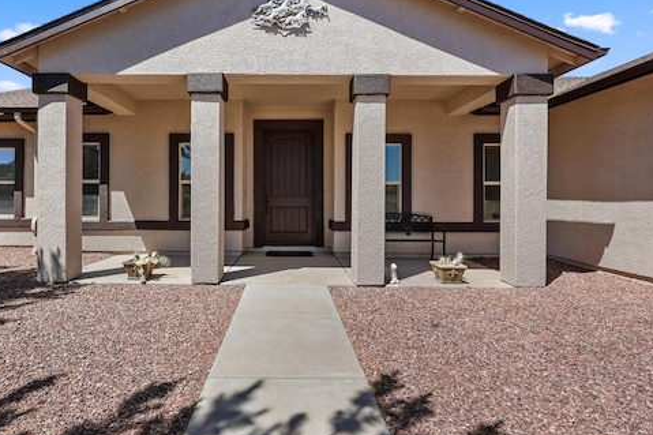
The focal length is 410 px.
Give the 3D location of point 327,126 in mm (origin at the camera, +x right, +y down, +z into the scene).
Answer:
(1, -2249, 10071)

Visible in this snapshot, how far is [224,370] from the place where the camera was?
3.69 m

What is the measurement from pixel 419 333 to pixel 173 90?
271 inches

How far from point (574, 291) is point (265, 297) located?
496 centimetres

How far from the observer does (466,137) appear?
1013 centimetres

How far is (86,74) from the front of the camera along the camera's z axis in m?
6.36

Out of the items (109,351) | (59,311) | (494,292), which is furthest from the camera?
(494,292)

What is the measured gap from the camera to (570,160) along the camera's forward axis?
946 centimetres

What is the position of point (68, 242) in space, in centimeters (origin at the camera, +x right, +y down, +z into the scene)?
(-434, 41, 660)

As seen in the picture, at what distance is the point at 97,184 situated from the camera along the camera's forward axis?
9656 mm

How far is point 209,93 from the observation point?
6454mm

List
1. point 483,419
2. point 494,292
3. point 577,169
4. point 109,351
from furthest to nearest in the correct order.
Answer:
point 577,169 → point 494,292 → point 109,351 → point 483,419

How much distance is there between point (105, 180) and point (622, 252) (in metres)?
10.9

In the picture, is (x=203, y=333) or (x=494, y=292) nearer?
(x=203, y=333)

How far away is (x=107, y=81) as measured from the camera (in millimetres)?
6690

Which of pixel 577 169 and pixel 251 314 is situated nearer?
pixel 251 314

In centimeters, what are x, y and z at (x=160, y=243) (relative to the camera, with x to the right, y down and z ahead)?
(-401, 61, 964)

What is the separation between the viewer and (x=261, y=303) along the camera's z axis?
5.77m

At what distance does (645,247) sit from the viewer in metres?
7.78

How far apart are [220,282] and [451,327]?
369 centimetres

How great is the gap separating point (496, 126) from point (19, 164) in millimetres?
11927

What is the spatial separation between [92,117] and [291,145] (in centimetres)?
489

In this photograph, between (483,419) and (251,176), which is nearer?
(483,419)
